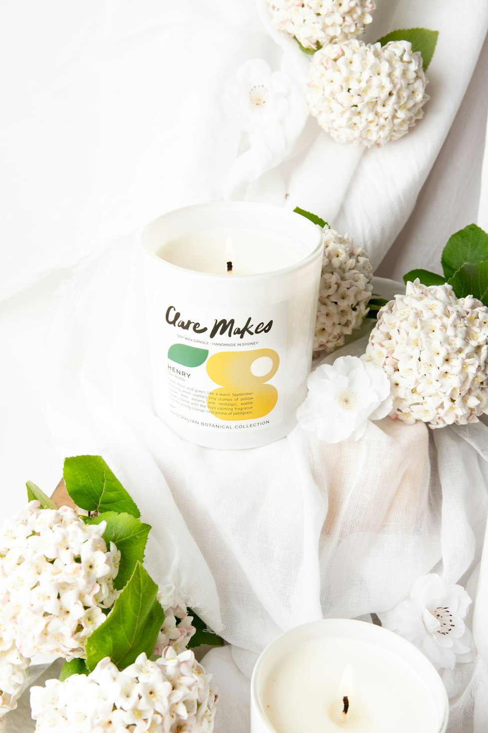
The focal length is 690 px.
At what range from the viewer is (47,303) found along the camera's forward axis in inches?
31.6

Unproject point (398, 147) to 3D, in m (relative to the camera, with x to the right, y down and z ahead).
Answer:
(0.15, -0.21, 0.66)

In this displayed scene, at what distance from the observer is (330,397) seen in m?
0.53

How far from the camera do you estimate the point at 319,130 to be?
2.24 ft

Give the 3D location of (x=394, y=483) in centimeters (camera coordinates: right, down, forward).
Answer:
(12, 9, 54)

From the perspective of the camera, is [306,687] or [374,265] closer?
[306,687]

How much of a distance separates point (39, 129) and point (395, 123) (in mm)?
386

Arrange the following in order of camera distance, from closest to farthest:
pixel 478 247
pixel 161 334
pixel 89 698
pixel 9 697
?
1. pixel 89 698
2. pixel 9 697
3. pixel 161 334
4. pixel 478 247

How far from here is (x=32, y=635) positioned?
1.30ft

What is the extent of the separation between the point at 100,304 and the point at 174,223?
19cm

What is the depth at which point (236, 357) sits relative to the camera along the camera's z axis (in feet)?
1.61

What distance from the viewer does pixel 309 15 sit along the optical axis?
590mm

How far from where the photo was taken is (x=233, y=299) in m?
0.47

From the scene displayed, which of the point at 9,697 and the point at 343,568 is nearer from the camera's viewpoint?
the point at 9,697

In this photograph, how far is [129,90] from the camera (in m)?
0.71

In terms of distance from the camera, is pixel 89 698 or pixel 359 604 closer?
pixel 89 698

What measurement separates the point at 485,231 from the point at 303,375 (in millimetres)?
220

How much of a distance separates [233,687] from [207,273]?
300 millimetres

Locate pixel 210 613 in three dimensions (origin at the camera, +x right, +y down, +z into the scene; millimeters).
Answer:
(-25, 186, 521)

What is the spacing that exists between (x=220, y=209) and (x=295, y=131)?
134mm

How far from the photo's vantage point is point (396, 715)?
0.38 meters

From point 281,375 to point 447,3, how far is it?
0.40 m

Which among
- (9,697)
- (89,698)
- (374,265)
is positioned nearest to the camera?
(89,698)
